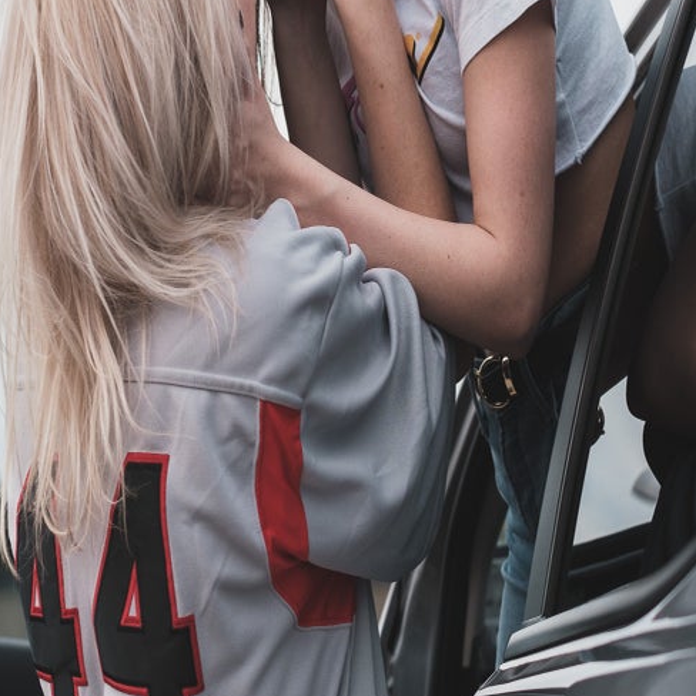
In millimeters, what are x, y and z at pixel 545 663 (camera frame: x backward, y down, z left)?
(-1407, 268, -168)

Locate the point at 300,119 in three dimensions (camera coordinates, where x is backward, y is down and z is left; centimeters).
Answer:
(-200, -28, 6)

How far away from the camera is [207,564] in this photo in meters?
1.45

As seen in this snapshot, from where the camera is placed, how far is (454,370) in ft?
5.41

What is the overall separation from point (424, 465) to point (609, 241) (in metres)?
0.34

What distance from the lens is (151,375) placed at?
1.47 metres

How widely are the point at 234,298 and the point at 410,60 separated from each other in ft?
1.56

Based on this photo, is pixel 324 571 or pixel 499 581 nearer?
pixel 324 571

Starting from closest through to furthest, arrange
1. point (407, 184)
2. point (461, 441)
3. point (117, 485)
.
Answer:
point (117, 485)
point (407, 184)
point (461, 441)

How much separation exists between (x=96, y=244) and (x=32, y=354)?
0.14 m

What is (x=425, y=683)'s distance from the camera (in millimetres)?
2401

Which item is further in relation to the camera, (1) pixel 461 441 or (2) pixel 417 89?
(1) pixel 461 441

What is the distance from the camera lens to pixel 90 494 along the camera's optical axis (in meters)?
1.47

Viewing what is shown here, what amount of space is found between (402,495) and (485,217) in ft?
0.97

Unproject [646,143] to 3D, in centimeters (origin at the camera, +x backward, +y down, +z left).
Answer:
(-166, -21, -31)

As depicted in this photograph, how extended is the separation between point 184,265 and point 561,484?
0.49 m

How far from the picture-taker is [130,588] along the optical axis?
57.9 inches

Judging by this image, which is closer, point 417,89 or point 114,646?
point 114,646

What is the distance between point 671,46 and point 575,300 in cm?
30

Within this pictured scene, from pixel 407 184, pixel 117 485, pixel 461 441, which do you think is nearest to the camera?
pixel 117 485

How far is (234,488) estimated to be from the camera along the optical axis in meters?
1.44

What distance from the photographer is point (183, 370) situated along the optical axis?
4.76 feet

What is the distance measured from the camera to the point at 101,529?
1493 millimetres
